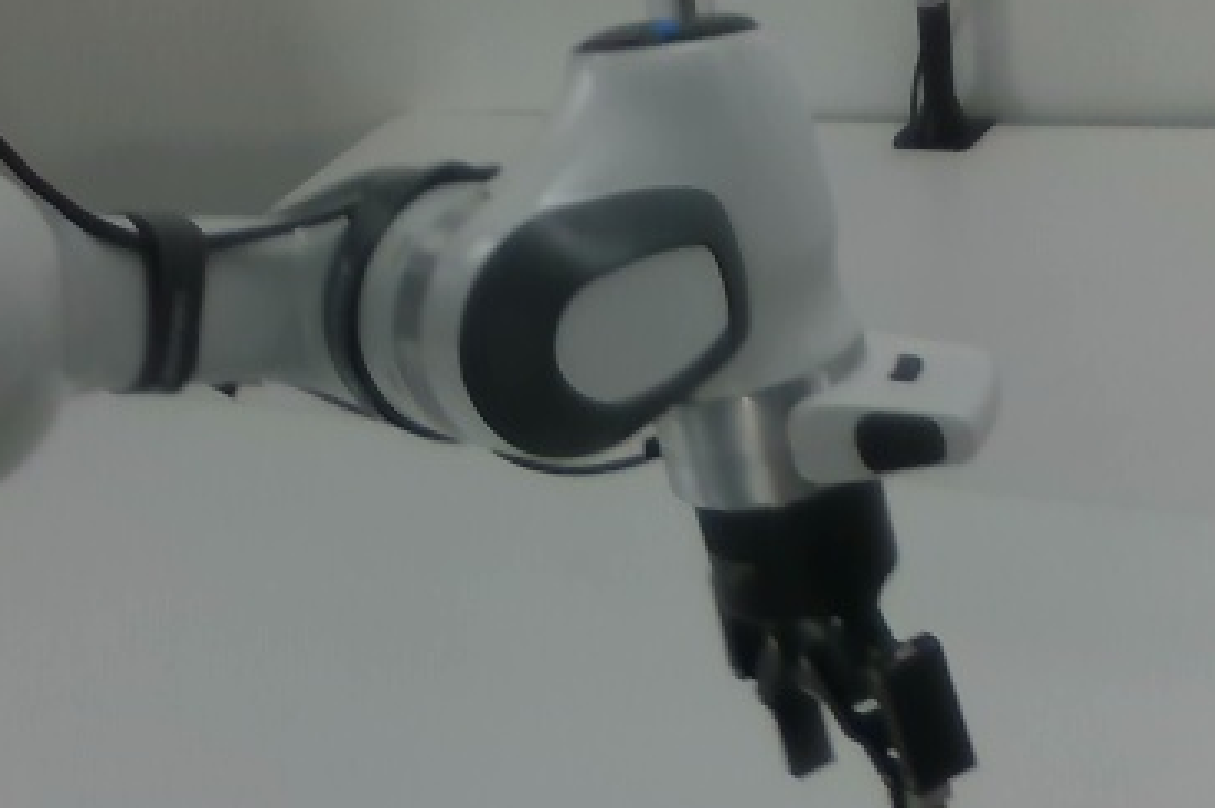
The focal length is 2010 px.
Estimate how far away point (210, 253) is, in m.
0.721
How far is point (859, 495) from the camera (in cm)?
77.0
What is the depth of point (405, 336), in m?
0.692
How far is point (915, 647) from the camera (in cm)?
76.4
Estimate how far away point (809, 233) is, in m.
0.724
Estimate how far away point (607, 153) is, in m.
0.683
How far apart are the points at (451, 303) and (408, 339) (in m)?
0.030
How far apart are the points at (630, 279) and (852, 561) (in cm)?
16.8
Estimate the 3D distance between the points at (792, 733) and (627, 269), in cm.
29.2
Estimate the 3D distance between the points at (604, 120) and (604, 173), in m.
0.020
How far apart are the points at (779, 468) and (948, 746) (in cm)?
13.3
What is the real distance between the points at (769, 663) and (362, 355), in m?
0.234
